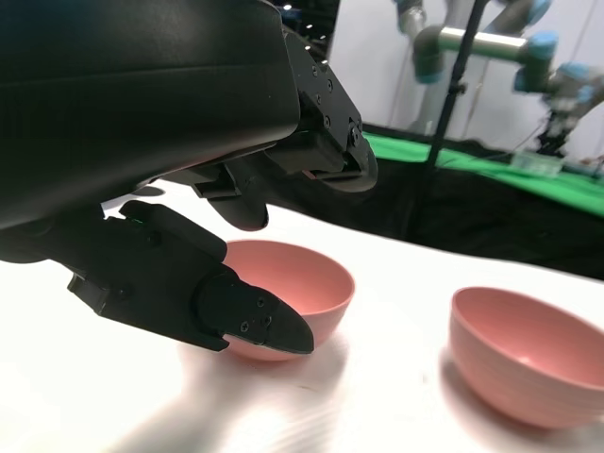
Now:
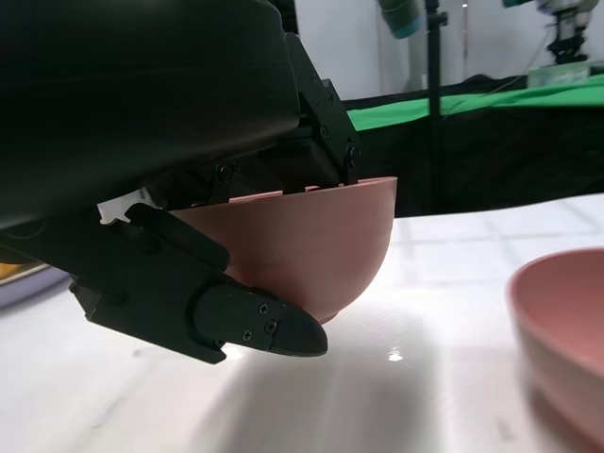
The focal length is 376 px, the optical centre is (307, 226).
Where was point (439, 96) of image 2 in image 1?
[439, 149]
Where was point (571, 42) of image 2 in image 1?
[555, 140]
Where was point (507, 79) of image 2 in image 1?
[497, 152]
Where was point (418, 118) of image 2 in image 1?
[416, 162]
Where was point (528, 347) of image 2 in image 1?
[454, 328]
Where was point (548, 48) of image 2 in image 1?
[538, 137]
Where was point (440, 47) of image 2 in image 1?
[452, 110]
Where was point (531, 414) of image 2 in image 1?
[442, 375]
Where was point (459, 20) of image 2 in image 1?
[473, 89]
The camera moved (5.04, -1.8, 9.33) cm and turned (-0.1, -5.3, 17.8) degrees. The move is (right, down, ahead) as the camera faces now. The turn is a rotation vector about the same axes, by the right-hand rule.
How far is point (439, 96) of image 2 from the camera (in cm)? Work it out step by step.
Same point in image 1: (439, 149)
Lens distortion: small
Without the rotation = (439, 149) rotated by (0.1, 5.3, -17.8) degrees = (447, 102)
Shift in x = 447 - 439 = 8 px, too small to triangulate
Estimated depth ≈ 73.6 cm
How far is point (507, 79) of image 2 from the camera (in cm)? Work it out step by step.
Same point in image 1: (497, 152)
Lens distortion: small
Without the rotation = (497, 152) rotated by (0.1, 5.3, -17.8) degrees = (508, 85)
Shift in y = 85 - 79 = 6 px, too small to triangulate
Estimated depth ≈ 102.4 cm
